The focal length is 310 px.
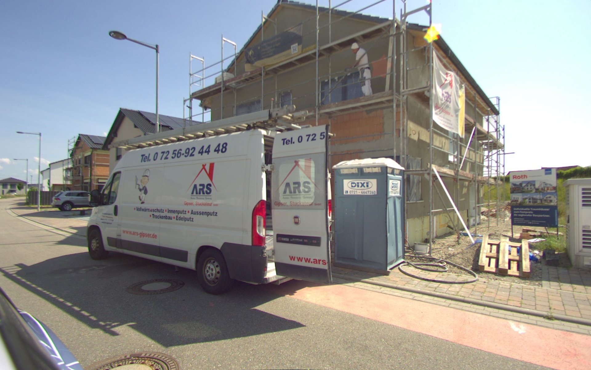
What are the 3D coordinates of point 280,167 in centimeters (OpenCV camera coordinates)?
(-14, -21, 402)

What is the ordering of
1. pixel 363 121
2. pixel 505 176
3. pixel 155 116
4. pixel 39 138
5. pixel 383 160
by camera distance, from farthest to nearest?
pixel 39 138 → pixel 505 176 → pixel 155 116 → pixel 363 121 → pixel 383 160

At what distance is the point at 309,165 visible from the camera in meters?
3.77

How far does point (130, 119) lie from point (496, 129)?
2265 cm

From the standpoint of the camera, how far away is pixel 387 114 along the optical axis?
9.34 metres

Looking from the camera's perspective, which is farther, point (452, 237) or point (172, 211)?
point (452, 237)

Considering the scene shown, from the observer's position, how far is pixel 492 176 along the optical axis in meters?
14.7

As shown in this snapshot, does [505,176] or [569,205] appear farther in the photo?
[505,176]

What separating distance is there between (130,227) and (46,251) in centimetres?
422

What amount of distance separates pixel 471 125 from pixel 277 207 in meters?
10.4

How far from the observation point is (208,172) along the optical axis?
4667 millimetres

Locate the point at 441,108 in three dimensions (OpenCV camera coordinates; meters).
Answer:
(4.59, -2.24, 9.37)

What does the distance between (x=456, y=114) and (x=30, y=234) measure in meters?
15.7

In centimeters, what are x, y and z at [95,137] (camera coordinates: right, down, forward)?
(-2248, -513, 3540)

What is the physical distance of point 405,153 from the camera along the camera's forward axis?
29.3 feet

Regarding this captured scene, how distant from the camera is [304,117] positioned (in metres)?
4.29

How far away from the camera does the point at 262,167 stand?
13.4 feet

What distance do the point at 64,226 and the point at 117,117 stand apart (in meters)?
12.2

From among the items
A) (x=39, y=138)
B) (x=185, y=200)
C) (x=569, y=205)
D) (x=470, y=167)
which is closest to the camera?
(x=185, y=200)

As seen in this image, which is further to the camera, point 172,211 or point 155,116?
point 155,116

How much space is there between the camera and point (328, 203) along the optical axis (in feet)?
11.7

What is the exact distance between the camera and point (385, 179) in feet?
19.0

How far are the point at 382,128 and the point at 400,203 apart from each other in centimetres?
368
